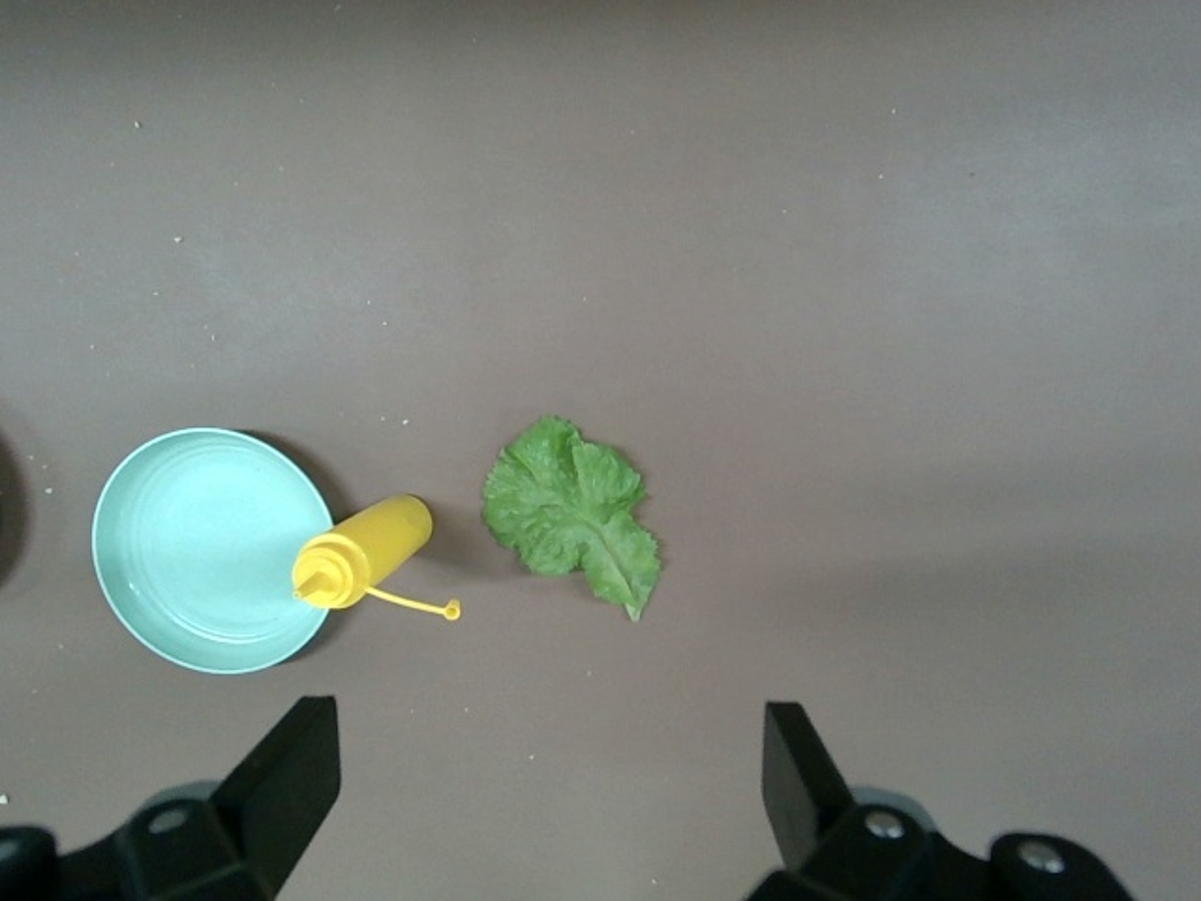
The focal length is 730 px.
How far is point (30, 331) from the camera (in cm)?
57.4
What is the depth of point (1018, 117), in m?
0.512
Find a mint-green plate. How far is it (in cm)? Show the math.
Location: (207, 515)
Edges: (203, 670), (218, 430)
Apparent size = sqrt((218 - 203)^2 + (670 - 430)^2) = 240 px
True size: about 19.6 cm
Depth = focal length * true size / apparent size = 730 * 19.6 / 240 = 59.6 cm
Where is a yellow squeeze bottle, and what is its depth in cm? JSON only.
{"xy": [340, 567], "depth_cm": 42.8}
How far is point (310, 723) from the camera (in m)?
0.136
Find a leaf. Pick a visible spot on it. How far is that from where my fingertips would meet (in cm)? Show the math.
Where the fingertips would meet: pixel (557, 718), depth: about 16.4 cm
Leaf: pixel (560, 492), depth: about 55.6 cm
Forward = object depth - fingertip depth = 55.6 - 16.4 = 39.2 cm
Right of the fingertips: about -2.4 cm
Down from the fingertips: about -3.0 cm
Distance = sqrt(forward^2 + right^2 + down^2) = sqrt(39.2^2 + (-2.4)^2 + (-3.0)^2) = 39.4 cm
